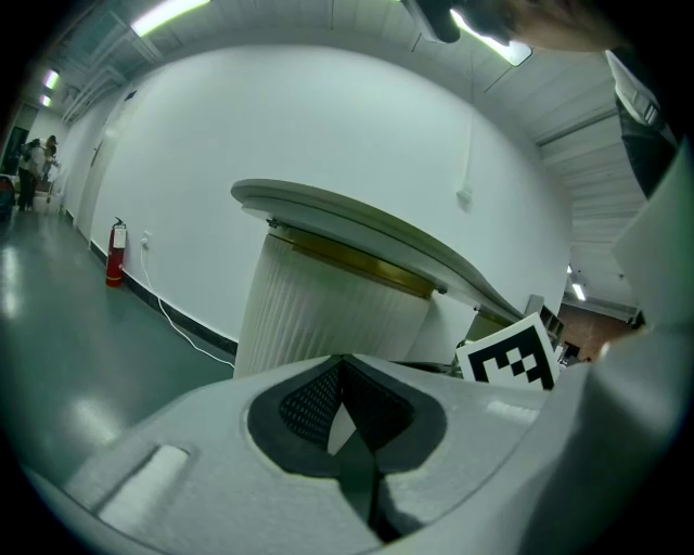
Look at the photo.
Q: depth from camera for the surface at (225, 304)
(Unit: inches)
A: Roughly 29.3 in
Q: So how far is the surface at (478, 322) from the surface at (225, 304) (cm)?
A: Roughly 128.0 cm
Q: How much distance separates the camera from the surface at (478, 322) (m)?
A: Roughly 0.639 m
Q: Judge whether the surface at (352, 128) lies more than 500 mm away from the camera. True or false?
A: True
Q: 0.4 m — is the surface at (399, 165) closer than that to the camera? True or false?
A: False
